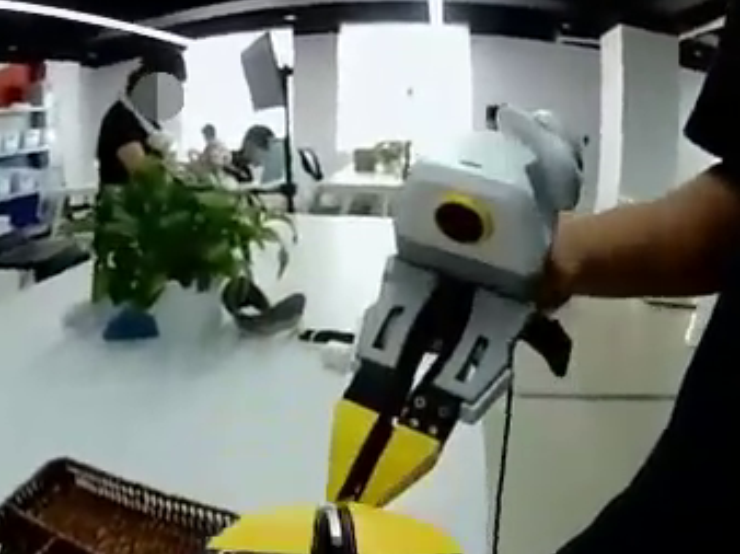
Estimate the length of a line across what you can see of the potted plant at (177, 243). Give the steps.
Physical span ≈ 26.3 cm
Opposite edges: (143, 312), (210, 178)
Span in the image = sqrt((210 - 143)^2 + (312 - 178)^2) = 150 px
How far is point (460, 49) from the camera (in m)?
4.391
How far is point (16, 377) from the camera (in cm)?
67.2
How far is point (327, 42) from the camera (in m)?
4.833
